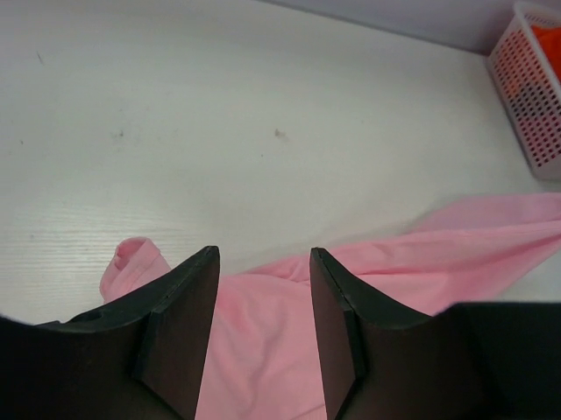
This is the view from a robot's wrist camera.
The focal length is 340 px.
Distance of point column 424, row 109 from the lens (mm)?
561 millimetres
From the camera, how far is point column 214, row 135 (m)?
0.420 metres
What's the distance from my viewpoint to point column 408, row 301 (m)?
0.376 metres
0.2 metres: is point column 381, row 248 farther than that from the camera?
yes
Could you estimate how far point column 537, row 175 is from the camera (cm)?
57.8 centimetres
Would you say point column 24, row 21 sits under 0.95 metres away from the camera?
yes
